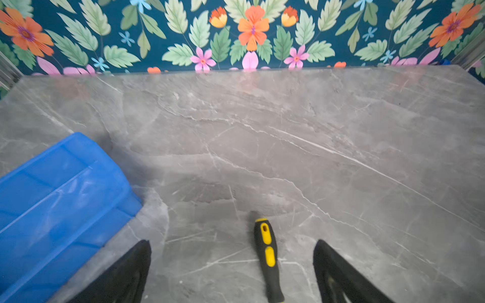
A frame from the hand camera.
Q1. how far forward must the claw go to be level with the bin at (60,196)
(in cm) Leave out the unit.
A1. 13.8

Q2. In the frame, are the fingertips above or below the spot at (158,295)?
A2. Above

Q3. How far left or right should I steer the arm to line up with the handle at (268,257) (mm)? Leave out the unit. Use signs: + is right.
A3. 40

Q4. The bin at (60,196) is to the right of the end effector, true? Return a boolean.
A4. False

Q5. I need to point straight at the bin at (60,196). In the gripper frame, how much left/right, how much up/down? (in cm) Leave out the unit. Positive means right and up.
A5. [-25.7, -8.0]

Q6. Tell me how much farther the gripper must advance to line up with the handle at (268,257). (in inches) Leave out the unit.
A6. 2.5

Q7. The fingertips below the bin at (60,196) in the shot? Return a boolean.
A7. True

